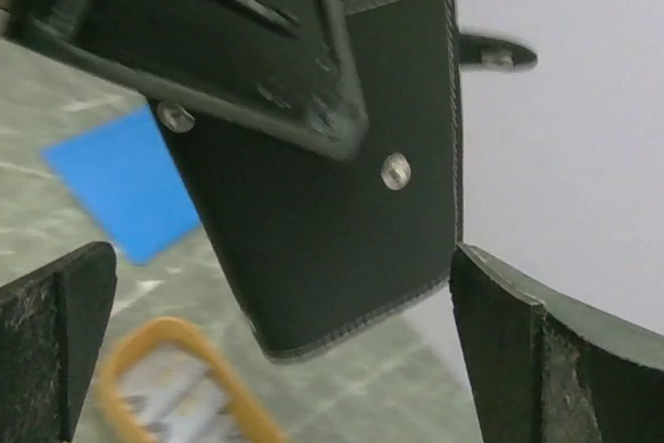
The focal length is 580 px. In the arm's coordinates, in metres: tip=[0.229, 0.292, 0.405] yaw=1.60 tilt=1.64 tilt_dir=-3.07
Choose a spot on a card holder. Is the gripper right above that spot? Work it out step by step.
Card holder: at (342, 243)
Where the gripper would land: (274, 265)
Gap right in the image ≈ 0.015 m
Gap up in the image ≈ 0.008 m
Image right, in the arm's axes = (cos(yaw), sin(yaw)) = (cos(1.60), sin(1.60)) = (-0.029, 1.000)
Image up, in the arm's axes = (-sin(yaw), cos(yaw)) = (-1.000, -0.029)
Move = gap right × image right + gap up × image up = 0.015 × (-0.029, 1.000) + 0.008 × (-1.000, -0.029) = (-0.008, 0.015) m
Goal = tip + move = (0.229, 0.292) + (-0.008, 0.015) = (0.221, 0.307) m
Length of the move = √((-0.008)² + 0.015²) = 0.017 m
Lined up (within 0.02 m)? 0.017 < 0.02, so yes
